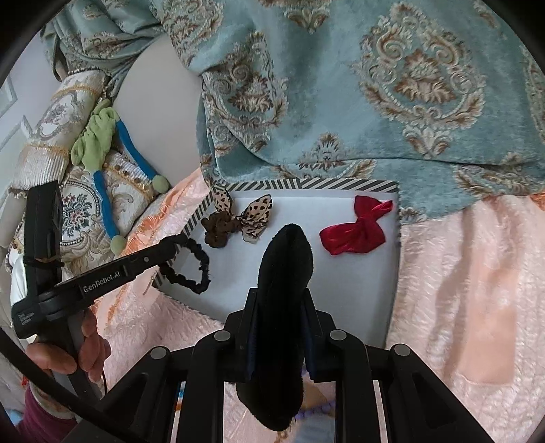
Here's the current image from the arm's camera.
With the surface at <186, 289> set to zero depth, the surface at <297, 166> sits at 2.5 inches.
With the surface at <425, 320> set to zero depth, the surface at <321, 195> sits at 6.5 inches.
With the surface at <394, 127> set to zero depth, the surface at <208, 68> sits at 1.8 inches.
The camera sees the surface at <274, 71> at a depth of 11.0 inches.
